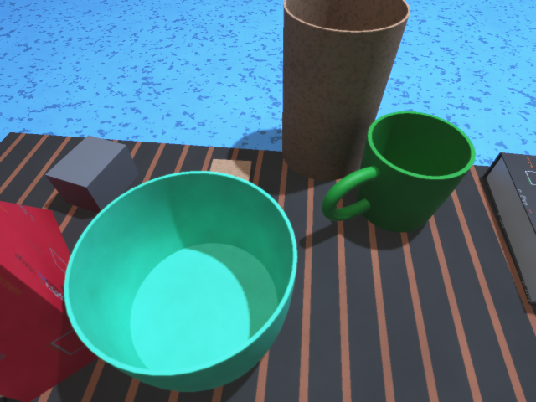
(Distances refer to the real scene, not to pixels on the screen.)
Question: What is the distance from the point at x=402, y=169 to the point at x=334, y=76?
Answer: 3 in.

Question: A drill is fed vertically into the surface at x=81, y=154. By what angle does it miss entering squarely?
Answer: 0°.

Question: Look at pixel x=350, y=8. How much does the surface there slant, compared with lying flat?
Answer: 89°.

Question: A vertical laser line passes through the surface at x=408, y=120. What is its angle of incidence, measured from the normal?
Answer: 89°.

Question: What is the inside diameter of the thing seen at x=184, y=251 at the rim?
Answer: 4 in.

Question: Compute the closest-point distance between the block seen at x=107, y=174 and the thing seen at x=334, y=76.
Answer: 5 in.

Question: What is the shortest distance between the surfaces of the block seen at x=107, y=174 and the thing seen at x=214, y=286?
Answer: 3 in.

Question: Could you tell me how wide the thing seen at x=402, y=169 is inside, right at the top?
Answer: 3 in.

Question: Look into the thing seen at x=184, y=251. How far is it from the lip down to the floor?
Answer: 3 in.

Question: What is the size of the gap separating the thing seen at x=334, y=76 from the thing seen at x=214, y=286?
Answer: 3 in.

